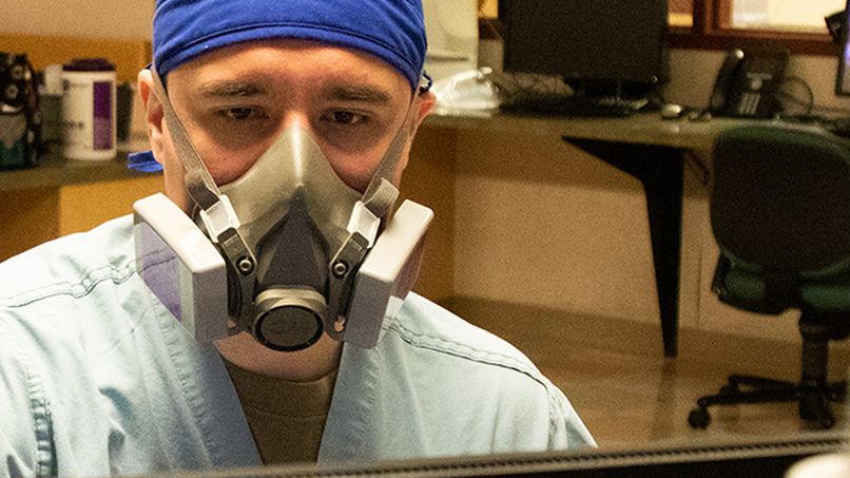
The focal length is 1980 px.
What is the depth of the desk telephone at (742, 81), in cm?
689.8
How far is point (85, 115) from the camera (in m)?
5.51
